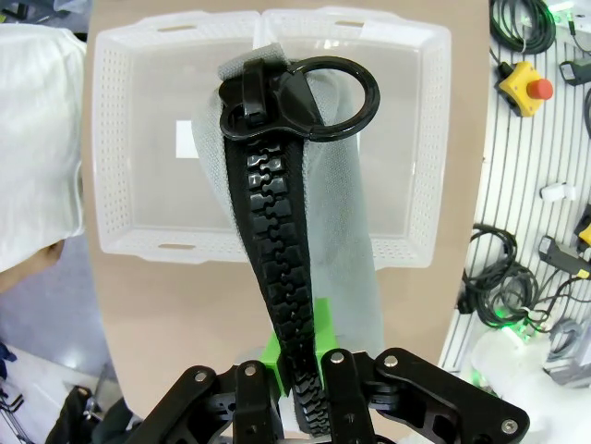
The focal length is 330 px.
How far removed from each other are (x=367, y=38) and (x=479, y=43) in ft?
0.548

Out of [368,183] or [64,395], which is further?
[64,395]

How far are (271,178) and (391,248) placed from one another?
13.36 inches

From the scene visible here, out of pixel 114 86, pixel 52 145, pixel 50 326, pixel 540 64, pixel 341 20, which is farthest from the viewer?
pixel 50 326

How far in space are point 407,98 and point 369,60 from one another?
0.070 m

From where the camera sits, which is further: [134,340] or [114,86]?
[134,340]

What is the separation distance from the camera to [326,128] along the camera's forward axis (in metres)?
0.110

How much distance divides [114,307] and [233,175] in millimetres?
513

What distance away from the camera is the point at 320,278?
0.176 meters

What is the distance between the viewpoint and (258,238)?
112 millimetres

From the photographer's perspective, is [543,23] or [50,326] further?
[50,326]

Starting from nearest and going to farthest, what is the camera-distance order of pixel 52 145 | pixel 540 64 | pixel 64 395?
pixel 52 145
pixel 540 64
pixel 64 395

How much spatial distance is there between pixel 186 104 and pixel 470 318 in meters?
0.668

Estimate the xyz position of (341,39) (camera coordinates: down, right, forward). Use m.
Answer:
(-0.237, 0.056, 0.376)

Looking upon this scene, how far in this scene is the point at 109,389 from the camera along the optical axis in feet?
5.507

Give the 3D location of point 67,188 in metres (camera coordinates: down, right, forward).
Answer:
(-0.066, -0.390, 0.476)

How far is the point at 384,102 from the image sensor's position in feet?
1.320

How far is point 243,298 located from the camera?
0.489m

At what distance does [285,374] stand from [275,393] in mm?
20

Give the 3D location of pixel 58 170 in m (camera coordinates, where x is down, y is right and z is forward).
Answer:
(-0.092, -0.386, 0.443)

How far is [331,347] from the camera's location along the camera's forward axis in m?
0.114

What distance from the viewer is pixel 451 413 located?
77mm

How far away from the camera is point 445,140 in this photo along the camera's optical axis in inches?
13.46
